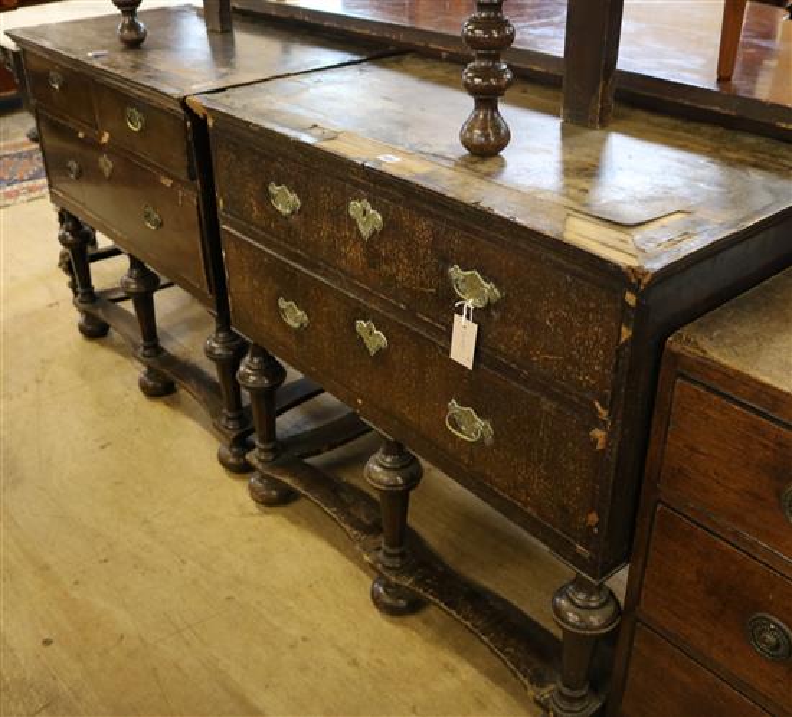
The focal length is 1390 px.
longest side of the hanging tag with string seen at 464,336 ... 0.1 m.
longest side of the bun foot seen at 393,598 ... 0.1 m.
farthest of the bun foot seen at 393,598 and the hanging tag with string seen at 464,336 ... The bun foot.
